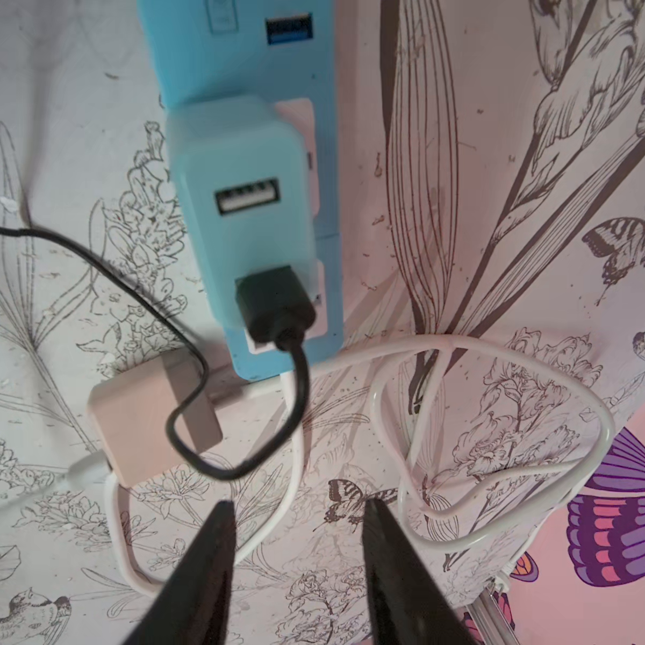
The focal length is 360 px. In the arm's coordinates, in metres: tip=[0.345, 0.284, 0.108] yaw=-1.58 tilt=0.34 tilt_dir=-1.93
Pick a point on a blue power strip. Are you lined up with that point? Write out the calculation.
Blue power strip: at (228, 48)
Going straight down, the gripper lands at: (238, 316)
Error right in the picture: about 0.000 m
Error up in the picture: about 0.098 m
Picture right, in the arm's axes = (cos(yaw), sin(yaw)) = (cos(-1.58), sin(-1.58)) = (-0.009, -1.000)
Picture up, in the arm's axes = (-sin(yaw), cos(yaw)) = (1.000, -0.009)
Move = error right * picture right + error up * picture up = 0.000 * (-0.009, -1.000) + 0.098 * (1.000, -0.009) = (0.098, -0.001) m
Goal = tip + move = (0.345, 0.284) + (0.098, -0.001) = (0.443, 0.283) m
Distance to move = sqrt(0.098^2 + (-0.001)^2) = 0.098 m
Lined up (within 0.02 m)? 0.098 >= 0.02, so no
